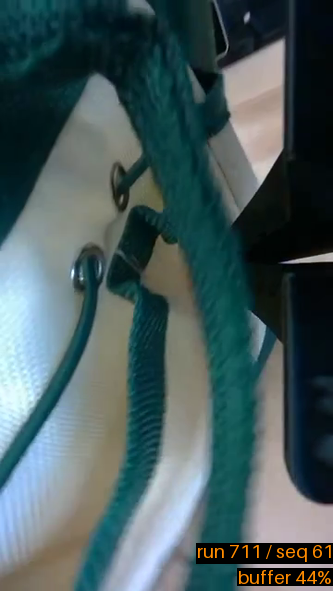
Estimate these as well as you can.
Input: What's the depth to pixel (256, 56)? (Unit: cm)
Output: 26.2 cm.
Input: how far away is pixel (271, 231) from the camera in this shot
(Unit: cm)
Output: 6.4 cm.
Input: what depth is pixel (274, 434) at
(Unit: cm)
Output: 13.2 cm.
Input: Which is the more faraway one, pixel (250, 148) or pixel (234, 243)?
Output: Pixel (250, 148).
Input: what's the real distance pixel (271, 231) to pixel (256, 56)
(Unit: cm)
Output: 28.5 cm.
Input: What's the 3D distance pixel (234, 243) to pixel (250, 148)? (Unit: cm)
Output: 16.6 cm.
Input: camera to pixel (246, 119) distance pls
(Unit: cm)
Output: 23.0 cm.
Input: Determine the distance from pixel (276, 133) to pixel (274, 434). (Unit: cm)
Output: 19.3 cm.
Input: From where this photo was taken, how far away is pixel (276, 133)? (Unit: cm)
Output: 20.9 cm.
